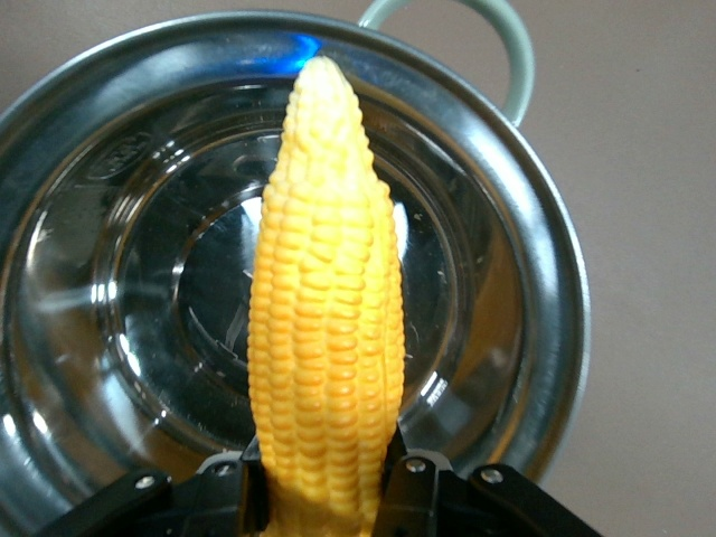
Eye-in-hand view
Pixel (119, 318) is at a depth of 22.4 centimeters.
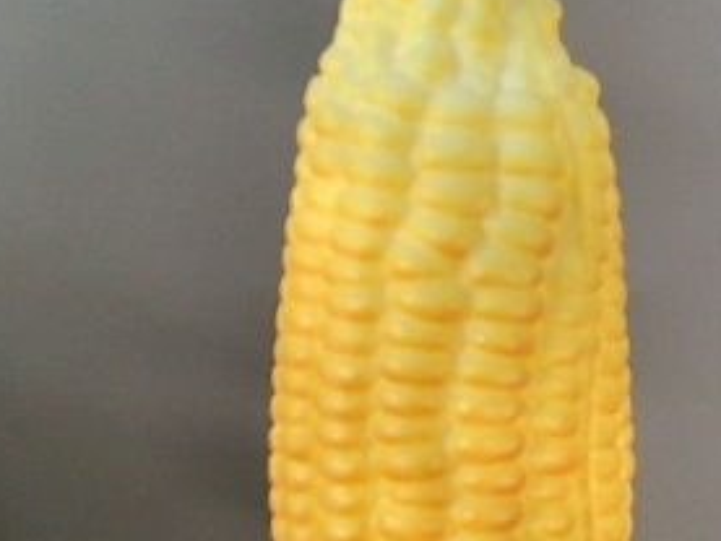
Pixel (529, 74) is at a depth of 10.6 centimeters.
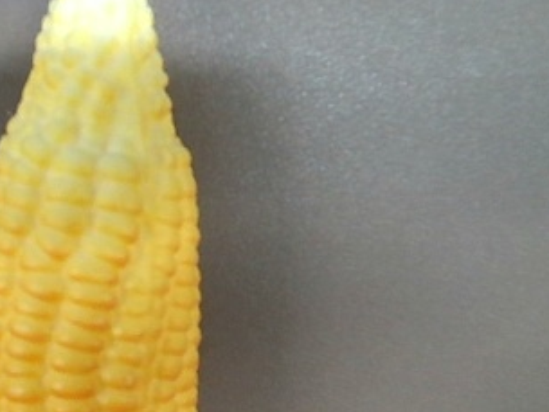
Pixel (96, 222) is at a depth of 10.9 centimeters.
